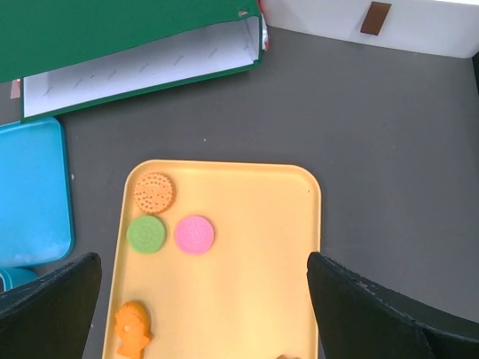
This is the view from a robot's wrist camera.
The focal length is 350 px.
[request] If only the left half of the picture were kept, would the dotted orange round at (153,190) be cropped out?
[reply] no
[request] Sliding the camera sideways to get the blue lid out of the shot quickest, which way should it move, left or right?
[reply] right
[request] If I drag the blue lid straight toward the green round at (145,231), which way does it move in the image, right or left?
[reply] right
